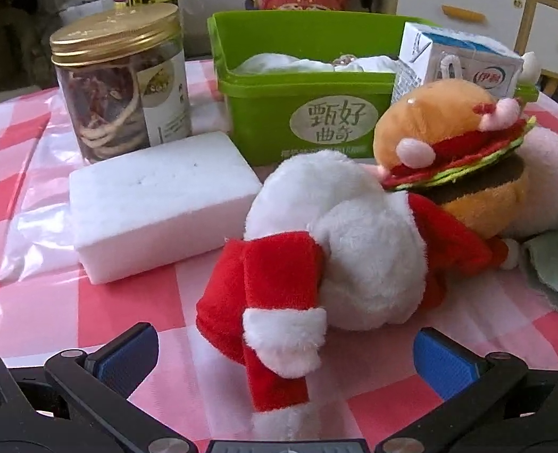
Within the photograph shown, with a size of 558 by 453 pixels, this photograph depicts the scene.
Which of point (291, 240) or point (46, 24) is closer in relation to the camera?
point (291, 240)

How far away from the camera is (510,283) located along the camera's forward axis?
186mm

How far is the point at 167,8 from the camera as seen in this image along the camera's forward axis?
0.674ft

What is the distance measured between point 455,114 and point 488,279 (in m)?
0.096

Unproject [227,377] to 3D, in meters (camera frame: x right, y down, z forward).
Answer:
(-0.021, 0.061, 0.154)

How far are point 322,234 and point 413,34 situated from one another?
134 mm

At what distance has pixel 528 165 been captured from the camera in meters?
0.178

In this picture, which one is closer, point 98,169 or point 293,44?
point 98,169

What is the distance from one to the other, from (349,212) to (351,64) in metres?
0.202

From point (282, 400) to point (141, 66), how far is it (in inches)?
6.96

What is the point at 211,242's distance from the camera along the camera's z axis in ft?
0.652

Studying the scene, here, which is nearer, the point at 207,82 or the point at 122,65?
the point at 122,65

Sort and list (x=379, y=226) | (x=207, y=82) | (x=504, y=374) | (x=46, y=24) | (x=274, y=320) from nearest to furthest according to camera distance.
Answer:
(x=504, y=374), (x=274, y=320), (x=379, y=226), (x=207, y=82), (x=46, y=24)

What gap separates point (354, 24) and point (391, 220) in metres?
0.324

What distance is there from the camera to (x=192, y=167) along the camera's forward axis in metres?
0.207

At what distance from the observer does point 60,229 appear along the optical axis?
0.216 m

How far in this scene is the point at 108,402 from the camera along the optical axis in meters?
0.071

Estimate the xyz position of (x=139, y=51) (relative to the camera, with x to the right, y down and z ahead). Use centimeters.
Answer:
(-7.4, -9.3, 18.7)

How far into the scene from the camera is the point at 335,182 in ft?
0.467

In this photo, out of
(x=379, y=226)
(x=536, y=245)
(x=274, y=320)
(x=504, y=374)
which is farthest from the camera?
(x=536, y=245)

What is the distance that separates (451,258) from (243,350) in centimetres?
8.9

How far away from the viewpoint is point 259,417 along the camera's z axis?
0.443 ft

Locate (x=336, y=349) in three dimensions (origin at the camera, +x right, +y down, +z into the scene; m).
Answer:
(0.024, 0.052, 0.162)
